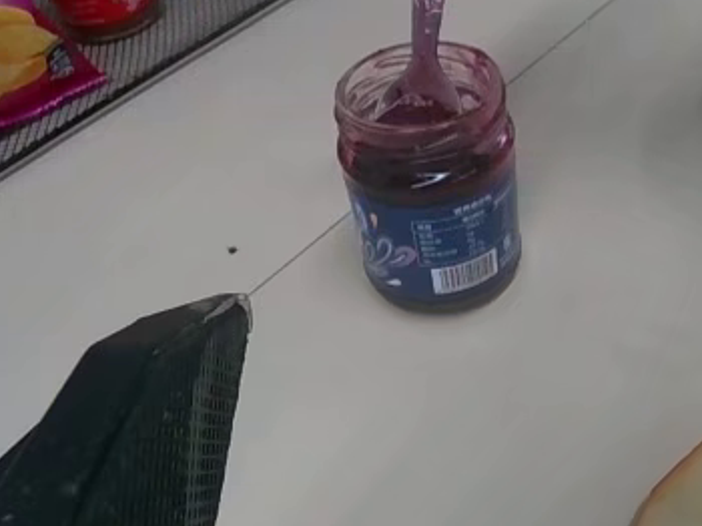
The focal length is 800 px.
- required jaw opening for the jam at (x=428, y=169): 5.2cm
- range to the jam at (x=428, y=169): 23.3cm
